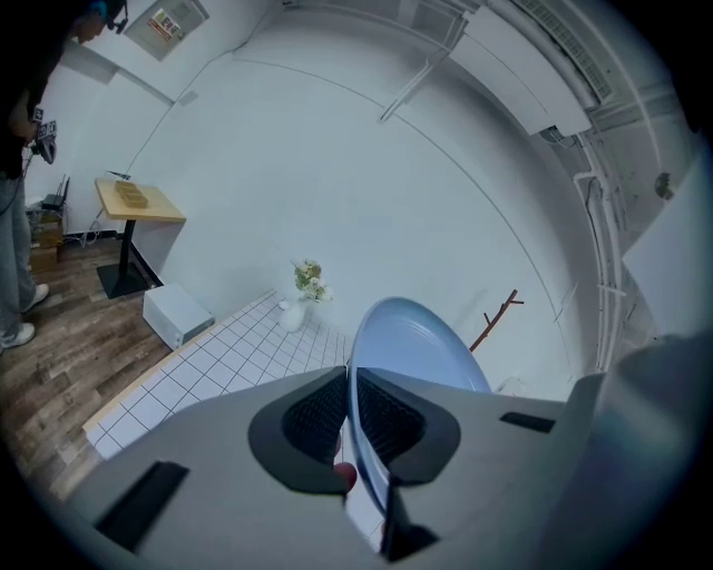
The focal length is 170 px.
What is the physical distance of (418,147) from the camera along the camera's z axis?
32.97 inches

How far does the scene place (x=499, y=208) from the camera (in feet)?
3.024

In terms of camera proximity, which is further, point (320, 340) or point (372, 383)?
point (320, 340)

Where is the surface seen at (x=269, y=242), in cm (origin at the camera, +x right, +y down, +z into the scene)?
(-50.4, -25.4, 93.7)

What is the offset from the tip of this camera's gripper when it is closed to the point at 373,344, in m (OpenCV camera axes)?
(0.012, 0.003, 0.039)

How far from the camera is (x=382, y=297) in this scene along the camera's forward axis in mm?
1026

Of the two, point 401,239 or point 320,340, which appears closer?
point 320,340

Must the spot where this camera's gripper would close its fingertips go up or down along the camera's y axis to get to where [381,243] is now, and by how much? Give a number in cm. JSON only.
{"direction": "up", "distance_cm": 29.4}

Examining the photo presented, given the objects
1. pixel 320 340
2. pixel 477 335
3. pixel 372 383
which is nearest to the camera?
pixel 372 383

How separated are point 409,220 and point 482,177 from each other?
683 millimetres

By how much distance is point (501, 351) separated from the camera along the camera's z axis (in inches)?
46.01

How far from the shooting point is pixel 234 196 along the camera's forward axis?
0.866m

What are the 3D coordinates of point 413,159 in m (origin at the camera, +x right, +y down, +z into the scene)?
(0.377, -0.765, 0.855)

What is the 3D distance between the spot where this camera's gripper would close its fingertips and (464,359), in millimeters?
172

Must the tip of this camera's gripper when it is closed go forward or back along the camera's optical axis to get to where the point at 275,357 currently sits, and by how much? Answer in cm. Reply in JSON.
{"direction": "forward", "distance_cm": 43.7}

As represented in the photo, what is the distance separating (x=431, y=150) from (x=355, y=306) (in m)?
1.121

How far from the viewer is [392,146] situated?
2.739ft

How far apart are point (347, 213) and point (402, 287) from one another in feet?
1.839

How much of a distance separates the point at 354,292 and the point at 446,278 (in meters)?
0.607

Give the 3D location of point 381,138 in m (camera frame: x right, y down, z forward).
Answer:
(0.177, -0.889, 0.823)

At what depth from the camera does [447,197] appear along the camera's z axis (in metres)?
0.908

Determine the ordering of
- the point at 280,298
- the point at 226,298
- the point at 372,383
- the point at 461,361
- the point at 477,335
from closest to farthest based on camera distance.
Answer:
the point at 372,383 < the point at 461,361 < the point at 280,298 < the point at 226,298 < the point at 477,335

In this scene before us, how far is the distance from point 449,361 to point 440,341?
0.097ft

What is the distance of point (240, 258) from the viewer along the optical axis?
950mm

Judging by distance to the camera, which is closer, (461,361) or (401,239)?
(461,361)

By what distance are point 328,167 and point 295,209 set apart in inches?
12.37

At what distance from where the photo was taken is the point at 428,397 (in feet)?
0.211
